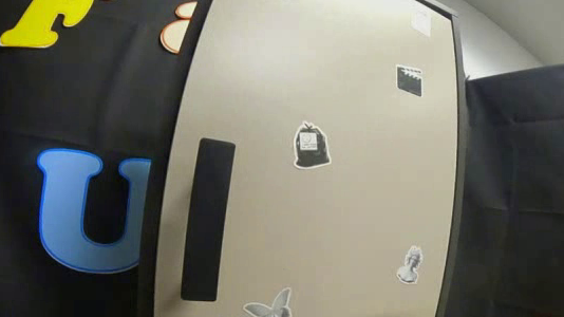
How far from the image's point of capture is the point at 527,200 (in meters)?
1.016

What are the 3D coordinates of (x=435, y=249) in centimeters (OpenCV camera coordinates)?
(18.6, 12.0, 36.3)

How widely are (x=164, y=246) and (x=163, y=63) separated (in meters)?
0.667

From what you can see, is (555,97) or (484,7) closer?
(555,97)

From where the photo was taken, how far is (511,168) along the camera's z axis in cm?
110.2

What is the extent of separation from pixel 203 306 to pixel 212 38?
0.290 m

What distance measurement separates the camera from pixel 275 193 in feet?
1.001

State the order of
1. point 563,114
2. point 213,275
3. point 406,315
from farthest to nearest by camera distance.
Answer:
point 563,114
point 406,315
point 213,275

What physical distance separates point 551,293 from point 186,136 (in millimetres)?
1264

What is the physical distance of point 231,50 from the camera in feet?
1.059

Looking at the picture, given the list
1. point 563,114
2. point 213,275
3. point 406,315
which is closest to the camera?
point 213,275

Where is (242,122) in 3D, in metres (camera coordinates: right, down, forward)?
(-0.036, -0.039, 0.310)

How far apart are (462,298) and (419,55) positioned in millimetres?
1151

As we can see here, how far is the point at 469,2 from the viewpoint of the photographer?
6.812 ft

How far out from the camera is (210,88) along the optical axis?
308mm

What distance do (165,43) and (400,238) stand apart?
771mm

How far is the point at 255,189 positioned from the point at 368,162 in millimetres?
125

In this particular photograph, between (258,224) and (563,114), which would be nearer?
(258,224)

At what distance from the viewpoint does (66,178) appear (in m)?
0.634

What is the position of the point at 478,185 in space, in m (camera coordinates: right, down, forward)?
(0.790, 0.095, 1.192)

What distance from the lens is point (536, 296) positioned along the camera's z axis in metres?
0.857

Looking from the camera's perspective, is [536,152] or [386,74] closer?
[386,74]

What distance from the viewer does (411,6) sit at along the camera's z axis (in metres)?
0.417
